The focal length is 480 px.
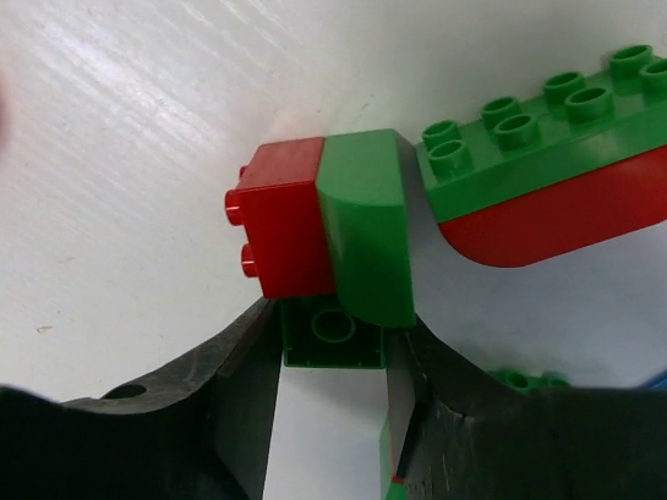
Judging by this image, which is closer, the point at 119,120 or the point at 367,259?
the point at 367,259

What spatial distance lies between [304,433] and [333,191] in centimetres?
13.6

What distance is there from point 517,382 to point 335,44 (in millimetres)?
130

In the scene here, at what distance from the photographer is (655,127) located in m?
0.096

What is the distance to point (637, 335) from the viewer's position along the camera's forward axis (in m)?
0.163

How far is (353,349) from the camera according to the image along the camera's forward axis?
0.479 ft

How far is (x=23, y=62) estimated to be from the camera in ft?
0.422

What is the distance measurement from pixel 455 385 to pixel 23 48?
0.135 m

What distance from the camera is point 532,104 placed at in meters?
0.120

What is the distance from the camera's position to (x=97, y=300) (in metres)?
0.171

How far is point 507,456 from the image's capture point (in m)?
0.042

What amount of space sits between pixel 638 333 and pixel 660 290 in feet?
0.062

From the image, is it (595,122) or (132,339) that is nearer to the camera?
(595,122)

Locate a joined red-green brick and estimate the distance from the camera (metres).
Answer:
(364, 227), 0.098 metres

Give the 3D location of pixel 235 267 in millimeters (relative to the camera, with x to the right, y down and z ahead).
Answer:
(-32, 6, 160)

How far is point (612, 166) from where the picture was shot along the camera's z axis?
0.329 ft

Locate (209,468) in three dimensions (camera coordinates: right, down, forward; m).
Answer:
(-0.019, 0.034, 0.076)

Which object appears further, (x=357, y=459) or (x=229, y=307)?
(x=357, y=459)
